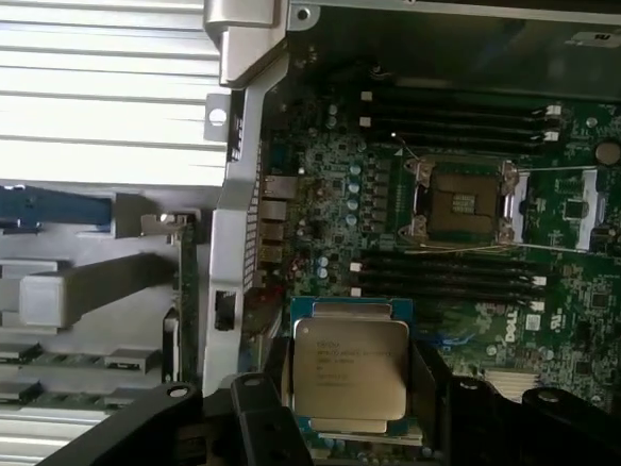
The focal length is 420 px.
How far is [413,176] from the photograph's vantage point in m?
0.349

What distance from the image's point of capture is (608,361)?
13.70 inches

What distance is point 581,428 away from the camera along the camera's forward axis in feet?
0.269

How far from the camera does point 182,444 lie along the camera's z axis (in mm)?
93

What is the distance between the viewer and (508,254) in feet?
1.147

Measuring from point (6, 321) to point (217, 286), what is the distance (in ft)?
0.935

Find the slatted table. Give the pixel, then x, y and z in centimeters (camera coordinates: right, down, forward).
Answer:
[83,80], at (-20.5, -13.8, 37.6)

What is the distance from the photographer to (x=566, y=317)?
1.148 ft

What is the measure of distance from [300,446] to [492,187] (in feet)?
1.055

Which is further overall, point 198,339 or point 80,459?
point 198,339

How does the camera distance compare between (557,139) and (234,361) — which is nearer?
(234,361)

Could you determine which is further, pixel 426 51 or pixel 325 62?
pixel 325 62

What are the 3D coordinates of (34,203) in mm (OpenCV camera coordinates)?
(-162, -17, 245)

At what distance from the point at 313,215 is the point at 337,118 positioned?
0.084m

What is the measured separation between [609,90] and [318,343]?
12.48 inches

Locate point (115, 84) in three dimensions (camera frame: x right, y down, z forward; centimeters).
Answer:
(-17.5, -13.3, 37.5)

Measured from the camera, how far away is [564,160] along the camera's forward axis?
0.345 meters

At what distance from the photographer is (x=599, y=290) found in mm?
349
